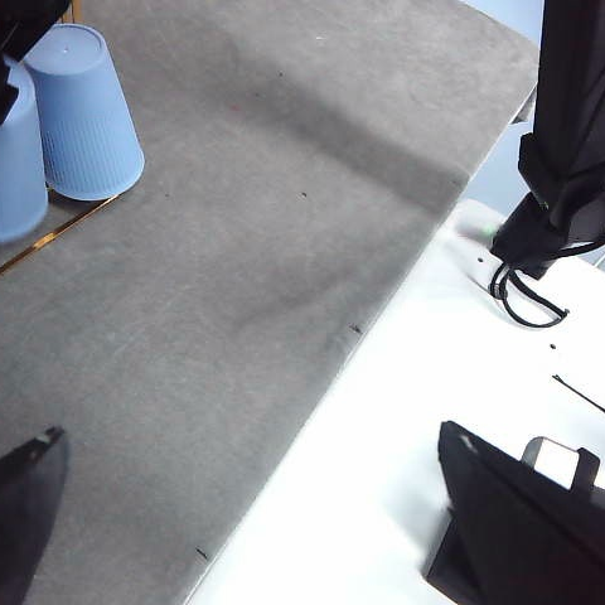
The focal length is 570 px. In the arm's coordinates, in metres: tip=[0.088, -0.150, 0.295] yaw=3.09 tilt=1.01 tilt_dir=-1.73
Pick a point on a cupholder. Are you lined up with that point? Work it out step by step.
Cupholder: pixel (32, 246)
Going straight down, the gripper lands: below the image
Gap right in the image ≈ -0.144 m
Gap up in the image ≈ 0.273 m
Image right, in the arm's axes = (cos(yaw), sin(yaw)) = (cos(3.09), sin(3.09)) = (-0.999, 0.052)
Image up, in the arm's axes = (-sin(yaw), cos(yaw)) = (-0.052, -0.999)
Move = gap right · image right + gap up · image up = -0.144 · (-0.999, 0.052) + 0.273 · (-0.052, -0.999) = (0.130, -0.280) m
New position = tip + move = (0.088, -0.150) + (0.130, -0.280) = (0.218, -0.430) m
Distance to move = √(0.130² + (-0.280)²) = 0.309 m
Lined up (within 0.02 m)? 0.309 ≥ 0.02, so no
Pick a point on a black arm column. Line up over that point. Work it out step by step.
Black arm column: pixel (580, 115)
Going straight down, the gripper lands: below the image
Gap right in the image ≈ 0.268 m
Gap up in the image ≈ 0.322 m
Image right, in the arm's axes = (cos(yaw), sin(yaw)) = (cos(3.09), sin(3.09)) = (-0.999, 0.052)
Image up, in the arm's axes = (-sin(yaw), cos(yaw)) = (-0.052, -0.999)
Move = gap right · image right + gap up · image up = 0.268 · (-0.999, 0.052) + 0.322 · (-0.052, -0.999) = (-0.284, -0.308) m
New position = tip + move = (0.088, -0.150) + (-0.284, -0.308) = (-0.196, -0.458) m
Distance to move = √((-0.284)² + (-0.308)²) = 0.419 m
Lined up before the move (within 0.02 m)? 0.419 ≥ 0.02, so no
